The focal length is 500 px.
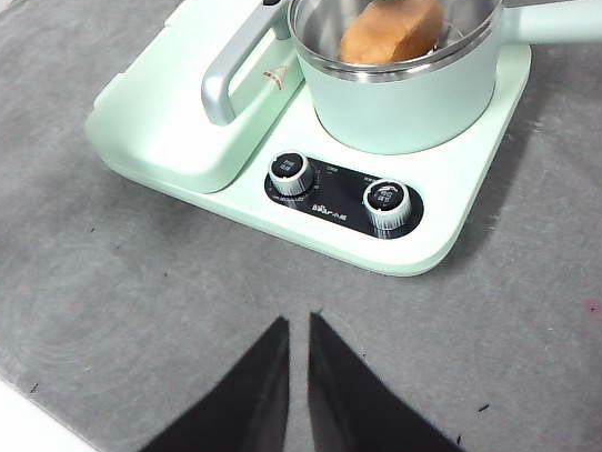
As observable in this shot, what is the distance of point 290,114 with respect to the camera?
0.452 meters

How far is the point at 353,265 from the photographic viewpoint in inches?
16.56

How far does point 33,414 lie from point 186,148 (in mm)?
255

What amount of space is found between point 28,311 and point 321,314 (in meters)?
0.285

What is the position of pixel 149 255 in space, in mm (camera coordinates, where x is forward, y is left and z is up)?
(478, 145, -29)

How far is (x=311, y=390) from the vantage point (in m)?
0.116

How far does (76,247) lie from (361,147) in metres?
0.306

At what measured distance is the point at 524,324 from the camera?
36.5cm

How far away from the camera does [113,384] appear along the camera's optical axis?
0.416 metres

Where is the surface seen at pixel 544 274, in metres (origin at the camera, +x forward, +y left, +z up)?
(0.380, -0.183, -0.037)

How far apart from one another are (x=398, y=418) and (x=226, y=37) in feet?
1.510

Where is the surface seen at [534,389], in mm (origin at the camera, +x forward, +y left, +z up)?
(342, -157, -110)

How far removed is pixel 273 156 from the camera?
404 mm

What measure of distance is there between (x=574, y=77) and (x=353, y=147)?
232 millimetres

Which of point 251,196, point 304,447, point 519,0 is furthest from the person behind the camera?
point 519,0

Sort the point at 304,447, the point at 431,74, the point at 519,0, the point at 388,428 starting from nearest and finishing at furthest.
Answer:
the point at 388,428 → the point at 431,74 → the point at 304,447 → the point at 519,0

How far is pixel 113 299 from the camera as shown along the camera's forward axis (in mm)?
461

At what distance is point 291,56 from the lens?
45.1 cm

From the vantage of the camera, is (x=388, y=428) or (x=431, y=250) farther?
(x=431, y=250)

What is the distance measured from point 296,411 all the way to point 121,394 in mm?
147

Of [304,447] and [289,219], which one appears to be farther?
[289,219]

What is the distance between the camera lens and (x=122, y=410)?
402 mm

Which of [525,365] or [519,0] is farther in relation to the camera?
[519,0]
